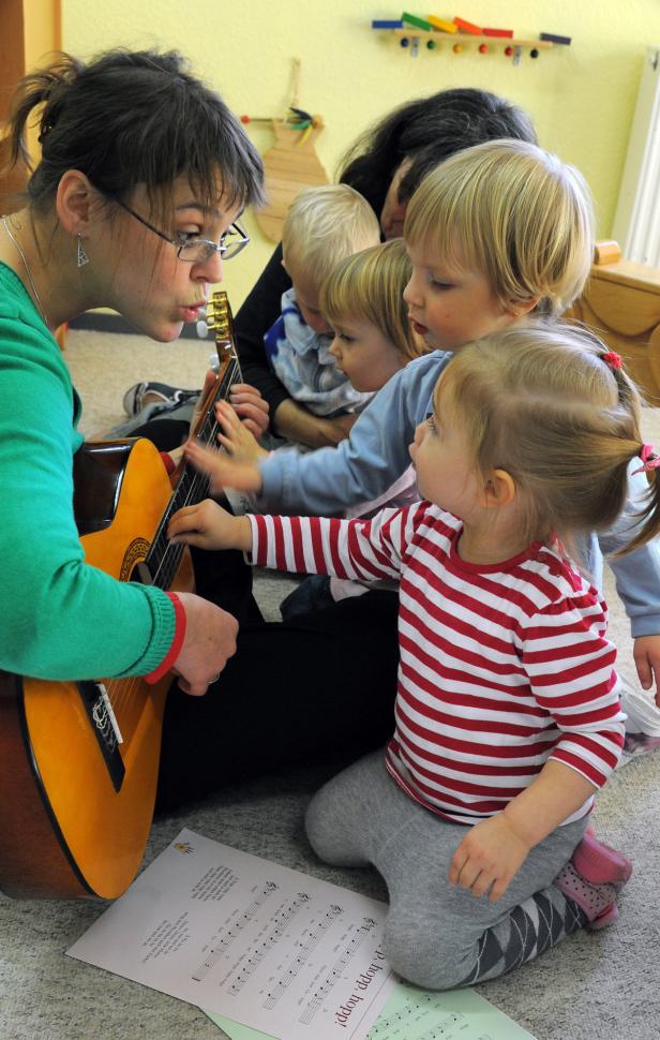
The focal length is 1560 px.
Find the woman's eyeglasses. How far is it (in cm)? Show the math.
Location: (198, 244)
Endpoints: (115, 201), (239, 251)
Size in pixels = √((239 − 115)² + (251 − 201)²) = 134 px
Real size ≈ 13.8 cm
Distance from the camera = focal length × real size ÷ size in pixels = 1560 × 13.8 ÷ 134 = 160.7 cm
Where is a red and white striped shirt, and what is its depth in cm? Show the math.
Location: (475, 656)
Endpoints: (320, 518), (600, 785)
Size in pixels = √((600 − 320)² + (785 − 518)²) = 387 px
Real size ≈ 38.7 cm
Distance from the camera = focal length × real size ÷ size in pixels = 1560 × 38.7 ÷ 387 = 156.0 cm
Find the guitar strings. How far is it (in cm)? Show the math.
Location: (176, 550)
Endpoints: (115, 711), (237, 357)
Size in pixels = √((237 − 115)² + (711 − 357)²) = 374 px
Real size ≈ 41.6 cm
Distance from the camera = focal length × real size ÷ size in pixels = 1560 × 41.6 ÷ 374 = 173.5 cm
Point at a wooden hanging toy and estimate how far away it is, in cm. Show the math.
Location: (288, 161)
Endpoints: (275, 240), (299, 60)
Size in pixels = √((299 − 275)² + (240 − 60)²) = 182 px
Real size ≈ 39.5 cm
Distance from the camera = focal length × real size ÷ size in pixels = 1560 × 39.5 ÷ 182 = 338.6 cm
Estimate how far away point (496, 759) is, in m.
1.57
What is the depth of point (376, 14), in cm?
329.6
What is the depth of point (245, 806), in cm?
176.5
